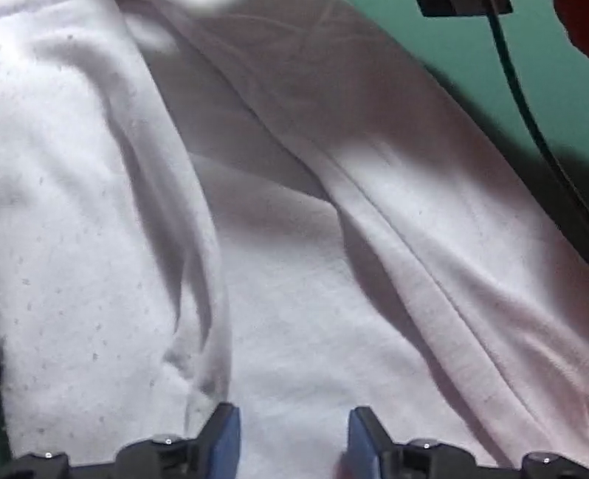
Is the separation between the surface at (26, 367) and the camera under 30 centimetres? Yes.
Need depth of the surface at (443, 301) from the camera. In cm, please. 19.6 centimetres, roughly.
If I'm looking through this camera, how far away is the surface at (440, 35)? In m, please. The surface at (440, 35) sits about 0.325 metres away.
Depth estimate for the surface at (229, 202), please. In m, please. That's 0.205 metres.
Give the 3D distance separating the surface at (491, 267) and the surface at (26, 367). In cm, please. Just about 17.4 centimetres.
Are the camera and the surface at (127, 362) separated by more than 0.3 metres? No.
